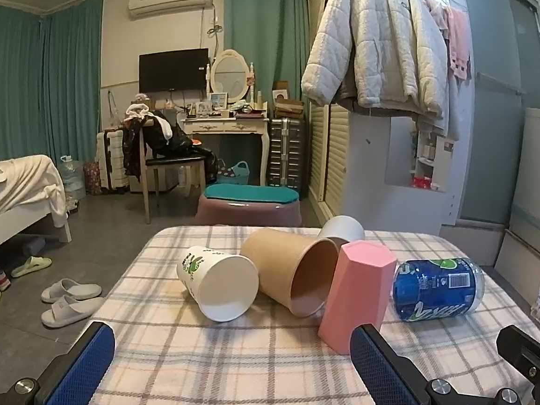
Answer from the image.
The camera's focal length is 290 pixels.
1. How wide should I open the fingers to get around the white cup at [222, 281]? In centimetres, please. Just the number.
6.8
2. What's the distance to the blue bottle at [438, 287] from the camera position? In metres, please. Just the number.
0.248
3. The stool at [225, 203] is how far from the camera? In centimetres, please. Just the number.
86.6
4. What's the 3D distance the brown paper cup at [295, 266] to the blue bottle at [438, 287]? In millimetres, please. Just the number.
165
